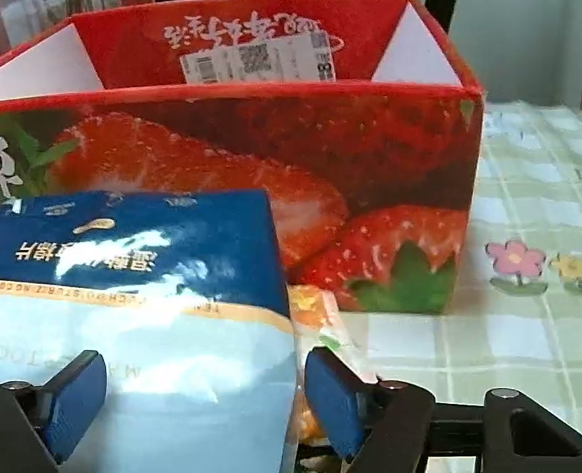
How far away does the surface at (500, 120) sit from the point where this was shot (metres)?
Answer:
0.493
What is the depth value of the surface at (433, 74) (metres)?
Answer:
0.275
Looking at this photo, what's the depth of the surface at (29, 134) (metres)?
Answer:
0.235
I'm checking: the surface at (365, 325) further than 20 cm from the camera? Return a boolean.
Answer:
True
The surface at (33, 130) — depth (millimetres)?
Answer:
233
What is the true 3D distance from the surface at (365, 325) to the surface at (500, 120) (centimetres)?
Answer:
32.5
